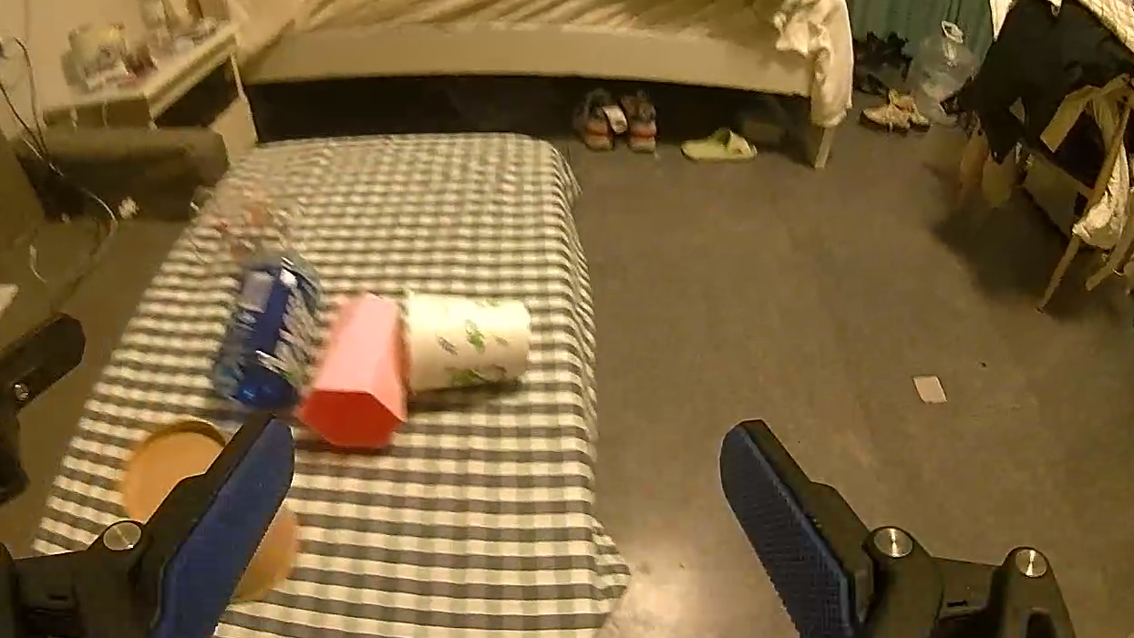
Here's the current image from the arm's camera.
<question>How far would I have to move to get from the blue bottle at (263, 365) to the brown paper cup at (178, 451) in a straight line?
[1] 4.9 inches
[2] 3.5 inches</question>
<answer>[2] 3.5 inches</answer>
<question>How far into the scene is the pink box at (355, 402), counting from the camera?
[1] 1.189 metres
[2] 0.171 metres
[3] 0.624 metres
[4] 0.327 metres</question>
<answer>[4] 0.327 metres</answer>
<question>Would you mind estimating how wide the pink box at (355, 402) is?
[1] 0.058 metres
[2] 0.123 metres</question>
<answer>[1] 0.058 metres</answer>
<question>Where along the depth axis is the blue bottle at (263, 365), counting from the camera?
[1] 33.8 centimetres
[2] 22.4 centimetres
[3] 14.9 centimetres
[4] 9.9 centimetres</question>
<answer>[1] 33.8 centimetres</answer>
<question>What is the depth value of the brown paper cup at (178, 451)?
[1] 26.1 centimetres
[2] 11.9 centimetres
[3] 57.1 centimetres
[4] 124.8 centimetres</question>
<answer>[1] 26.1 centimetres</answer>
